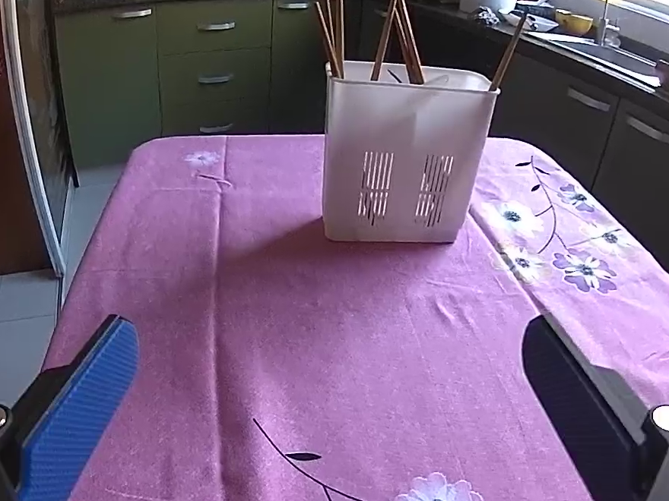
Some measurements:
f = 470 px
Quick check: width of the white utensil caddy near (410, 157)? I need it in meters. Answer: 0.137 m.
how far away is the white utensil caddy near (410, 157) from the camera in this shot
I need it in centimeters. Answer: 39.7 cm.
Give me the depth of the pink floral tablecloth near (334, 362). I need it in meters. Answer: 0.317 m.
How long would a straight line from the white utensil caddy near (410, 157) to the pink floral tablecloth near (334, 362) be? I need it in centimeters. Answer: 18.3 cm.
